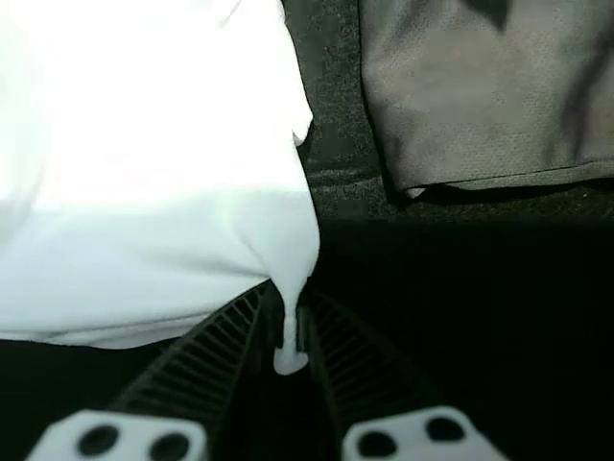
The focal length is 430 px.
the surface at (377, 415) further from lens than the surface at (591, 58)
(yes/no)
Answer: No
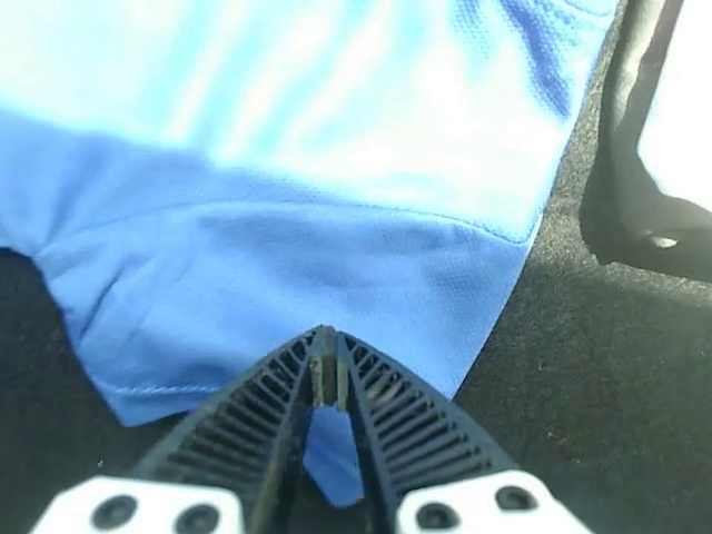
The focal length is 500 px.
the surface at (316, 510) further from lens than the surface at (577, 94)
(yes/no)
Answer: Yes
